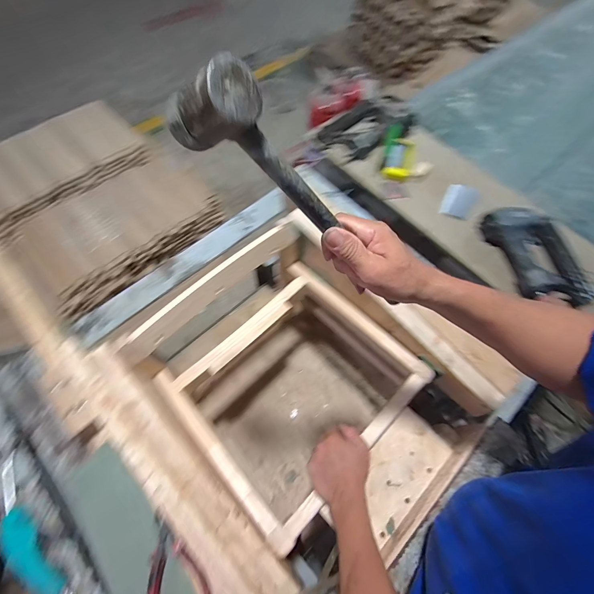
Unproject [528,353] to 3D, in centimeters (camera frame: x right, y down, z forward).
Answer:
(25.2, 6.2, 34.3)

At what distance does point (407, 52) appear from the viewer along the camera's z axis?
200.4 centimetres

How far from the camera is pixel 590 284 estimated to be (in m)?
0.646

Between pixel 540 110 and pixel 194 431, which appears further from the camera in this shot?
pixel 540 110

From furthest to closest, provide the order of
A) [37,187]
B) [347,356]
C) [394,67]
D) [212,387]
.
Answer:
[394,67] → [37,187] → [347,356] → [212,387]

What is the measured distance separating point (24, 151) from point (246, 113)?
1.753 meters

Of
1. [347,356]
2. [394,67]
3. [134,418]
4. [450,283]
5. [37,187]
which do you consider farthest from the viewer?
[394,67]

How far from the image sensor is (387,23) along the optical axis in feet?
6.110

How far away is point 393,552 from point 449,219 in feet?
2.204

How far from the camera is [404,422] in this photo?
2.011 ft

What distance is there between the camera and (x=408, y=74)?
2156 millimetres

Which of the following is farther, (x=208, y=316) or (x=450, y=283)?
(x=208, y=316)

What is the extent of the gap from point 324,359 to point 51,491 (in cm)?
77.2

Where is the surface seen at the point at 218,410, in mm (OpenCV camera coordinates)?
(-246, 358, 991)

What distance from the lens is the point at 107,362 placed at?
1.737 feet

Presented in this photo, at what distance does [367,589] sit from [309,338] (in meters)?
0.796

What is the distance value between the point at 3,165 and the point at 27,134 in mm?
173

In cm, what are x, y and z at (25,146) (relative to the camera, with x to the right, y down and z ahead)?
(-122.2, -67.8, 141.4)

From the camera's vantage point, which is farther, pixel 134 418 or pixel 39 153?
pixel 39 153

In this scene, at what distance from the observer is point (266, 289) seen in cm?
122.9

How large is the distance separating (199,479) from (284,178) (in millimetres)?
476

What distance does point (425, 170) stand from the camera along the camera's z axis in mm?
768

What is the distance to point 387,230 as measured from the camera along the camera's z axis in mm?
332
